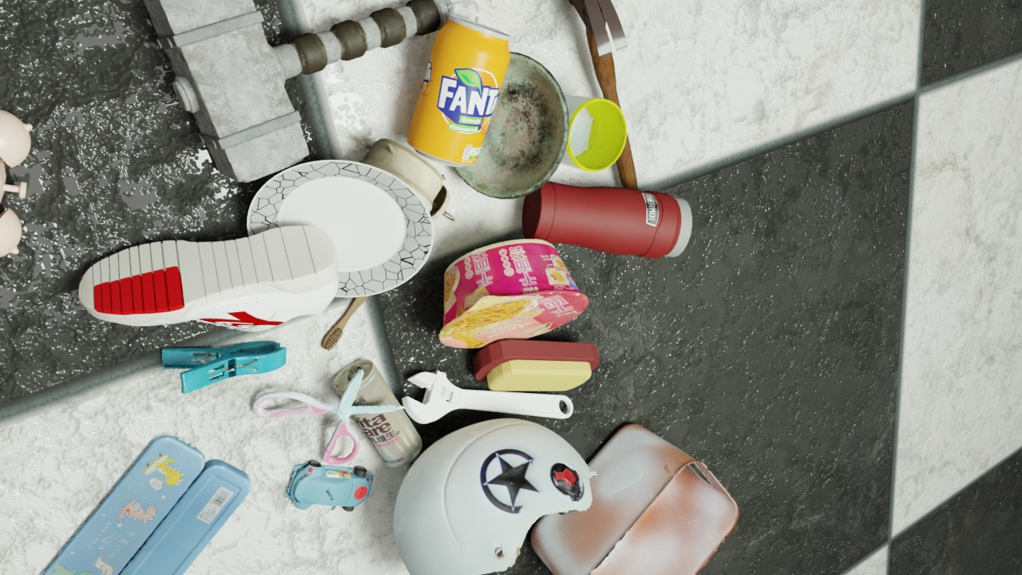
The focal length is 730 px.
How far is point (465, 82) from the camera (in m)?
0.73
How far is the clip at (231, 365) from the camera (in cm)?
77.8
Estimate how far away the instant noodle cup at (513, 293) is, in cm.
85.9
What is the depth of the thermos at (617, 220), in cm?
92.6
